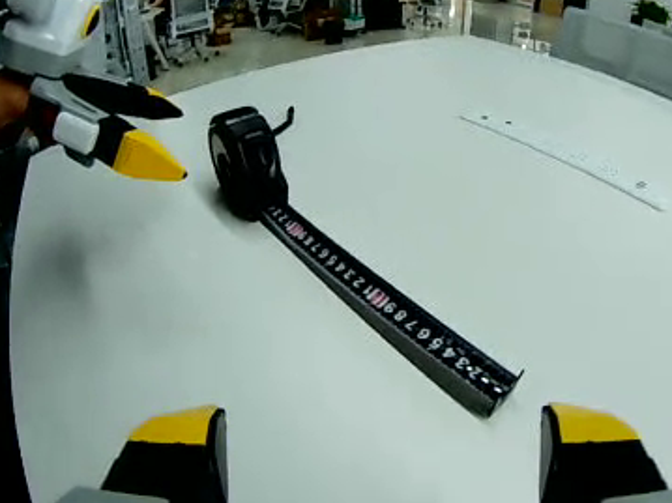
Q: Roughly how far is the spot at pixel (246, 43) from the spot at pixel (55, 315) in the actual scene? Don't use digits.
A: four hundred ninety-nine centimetres
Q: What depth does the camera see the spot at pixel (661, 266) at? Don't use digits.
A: twenty-six centimetres
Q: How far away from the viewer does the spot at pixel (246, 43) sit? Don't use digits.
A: four hundred thirty-nine centimetres
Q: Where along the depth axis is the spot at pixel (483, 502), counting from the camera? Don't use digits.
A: fifteen centimetres
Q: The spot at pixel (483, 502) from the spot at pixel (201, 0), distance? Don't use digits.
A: four hundred forty-one centimetres
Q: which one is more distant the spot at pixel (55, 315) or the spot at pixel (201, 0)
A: the spot at pixel (201, 0)
